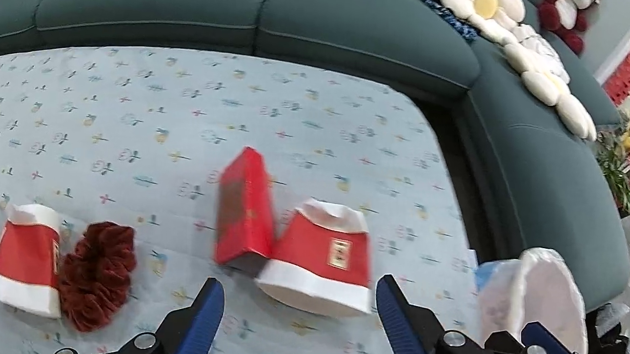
<question>To separate the red packet seen at (244, 220) from the dark red scrunchie by inserting the gripper between them, on which side of the red packet seen at (244, 220) does it enter in the image, right or left? Format: JSON</question>
<answer>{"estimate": "left"}</answer>
<question>If a vertical line swept across the image from right to left, which would it hit last: the red packet seen at (244, 220) or the dark red scrunchie? Format: JSON</question>
<answer>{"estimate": "the dark red scrunchie"}</answer>
